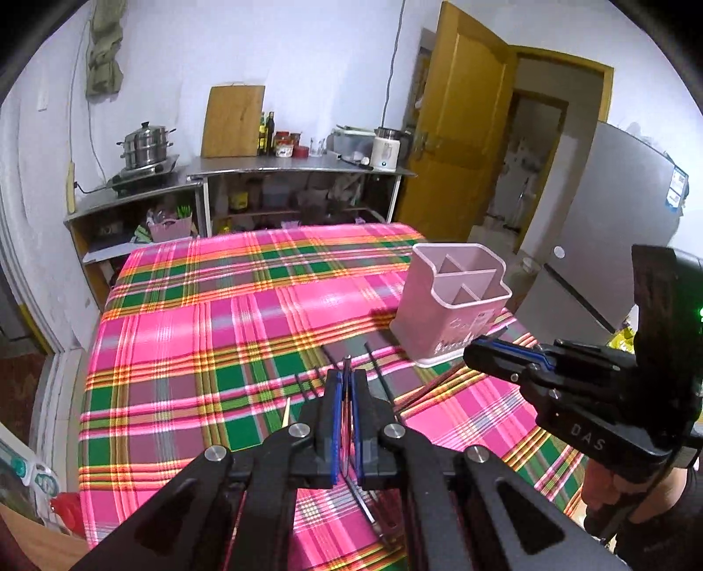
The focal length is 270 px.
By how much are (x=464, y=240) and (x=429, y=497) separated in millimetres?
2390

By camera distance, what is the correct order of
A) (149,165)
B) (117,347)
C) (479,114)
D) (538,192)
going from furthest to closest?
(538,192)
(479,114)
(149,165)
(117,347)

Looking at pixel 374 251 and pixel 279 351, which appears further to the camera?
pixel 374 251

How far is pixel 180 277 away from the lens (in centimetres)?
43.6

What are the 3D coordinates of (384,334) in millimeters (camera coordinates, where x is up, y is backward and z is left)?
(-41, -406, -54)

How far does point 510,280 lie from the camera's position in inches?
85.94

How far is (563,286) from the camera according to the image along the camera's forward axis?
93.3 centimetres

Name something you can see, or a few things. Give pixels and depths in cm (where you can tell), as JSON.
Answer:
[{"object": "plaid tablecloth", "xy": [198, 330], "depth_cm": 35.0}, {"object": "yellow door", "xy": [457, 141], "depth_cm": 142.3}, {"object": "thin metal chopstick", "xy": [347, 363]}, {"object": "pink divided utensil holder", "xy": [453, 308], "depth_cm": 30.1}, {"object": "grey fridge", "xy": [615, 211]}]

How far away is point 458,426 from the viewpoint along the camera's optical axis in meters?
0.299

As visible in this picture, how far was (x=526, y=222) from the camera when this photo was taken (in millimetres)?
2557

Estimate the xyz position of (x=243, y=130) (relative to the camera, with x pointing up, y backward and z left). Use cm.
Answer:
(98.1, -118.0, 58.1)

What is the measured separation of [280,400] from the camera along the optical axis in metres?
0.297

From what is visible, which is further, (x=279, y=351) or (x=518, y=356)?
(x=279, y=351)

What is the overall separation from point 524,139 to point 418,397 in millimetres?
4070

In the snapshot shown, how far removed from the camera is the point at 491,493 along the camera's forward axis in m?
0.049

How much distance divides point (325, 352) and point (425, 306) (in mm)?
145

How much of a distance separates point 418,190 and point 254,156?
40.30 inches

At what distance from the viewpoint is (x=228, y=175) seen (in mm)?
1245
